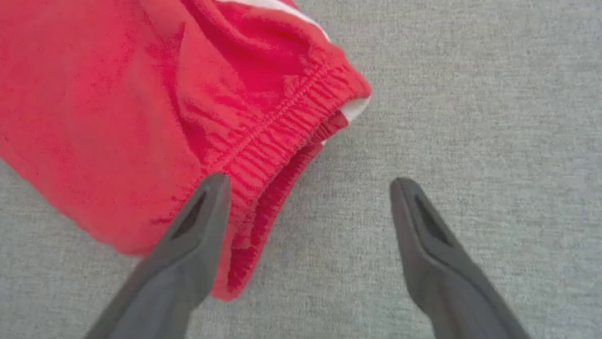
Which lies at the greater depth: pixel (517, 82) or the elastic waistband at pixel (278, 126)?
pixel (517, 82)
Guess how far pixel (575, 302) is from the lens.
around 14.2 centimetres
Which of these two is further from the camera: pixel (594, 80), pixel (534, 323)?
pixel (594, 80)
